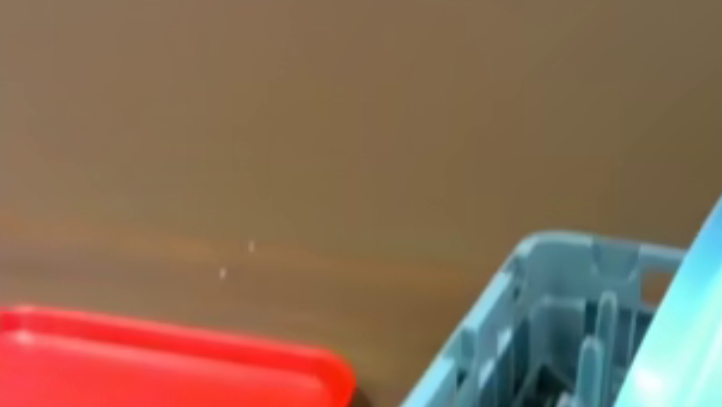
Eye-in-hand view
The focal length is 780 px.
distance camera pixel (479, 171)
I need it in m. No need to be exact.
Somewhere near 0.63 m.
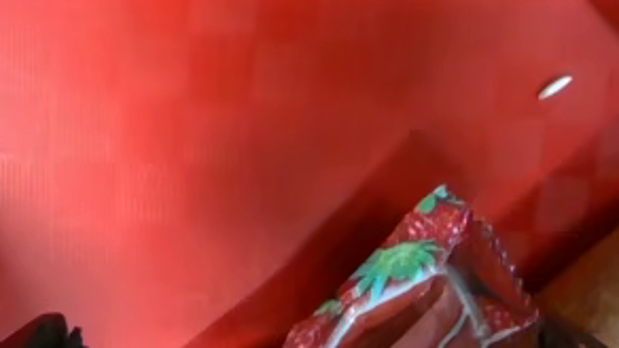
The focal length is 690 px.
distance camera pixel (138, 100)
I need it in m. No need to be exact.
Somewhere near 0.13 m.
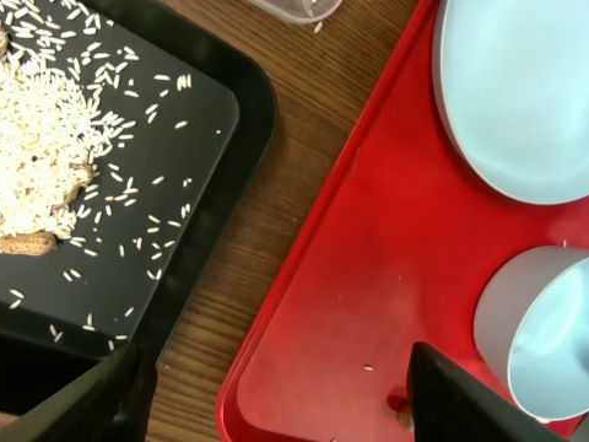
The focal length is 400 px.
distance camera pixel (249, 300)
I need it in m. No need to be exact.
Somewhere near 0.24 m.
